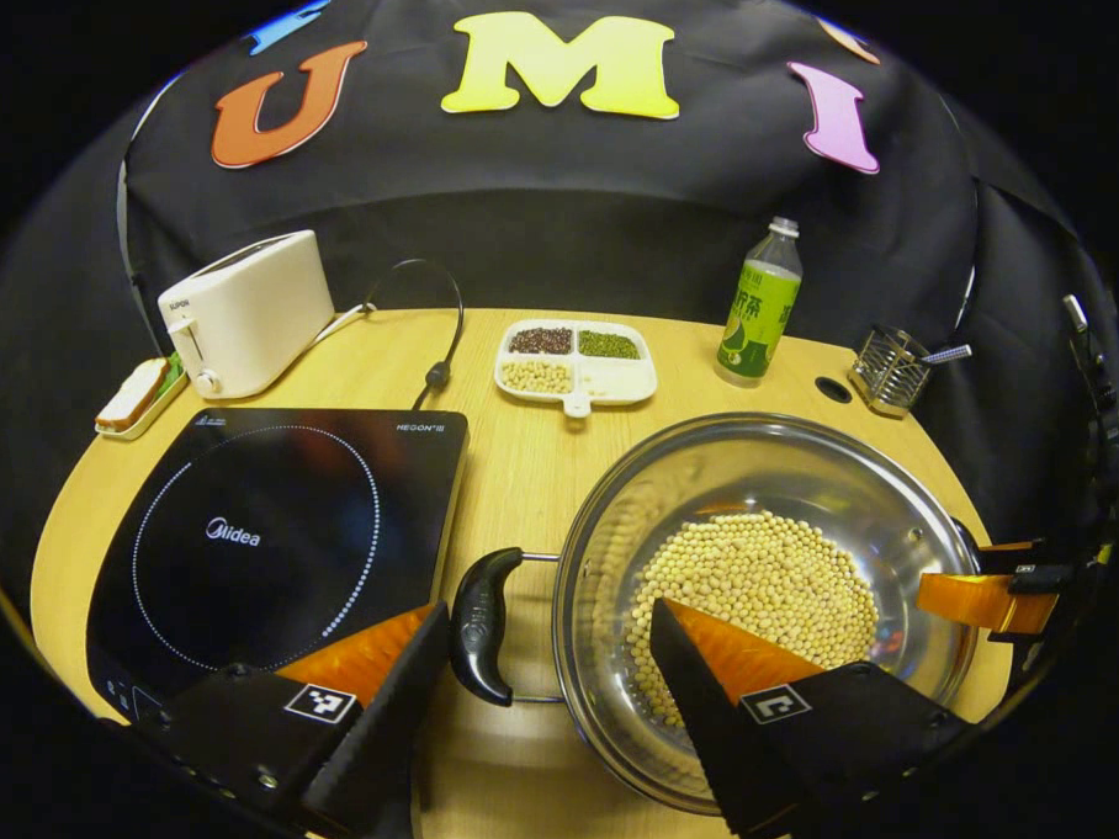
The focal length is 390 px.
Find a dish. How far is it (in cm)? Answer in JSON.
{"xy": [577, 375], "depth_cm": 35.2}
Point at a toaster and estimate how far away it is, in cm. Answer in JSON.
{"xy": [244, 313], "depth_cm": 26.9}
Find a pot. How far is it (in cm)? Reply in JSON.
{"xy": [763, 598], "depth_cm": 19.3}
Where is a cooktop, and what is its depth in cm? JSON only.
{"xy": [268, 536], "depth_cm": 16.5}
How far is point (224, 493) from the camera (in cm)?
18.2
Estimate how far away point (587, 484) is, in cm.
27.4
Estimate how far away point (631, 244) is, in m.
0.486
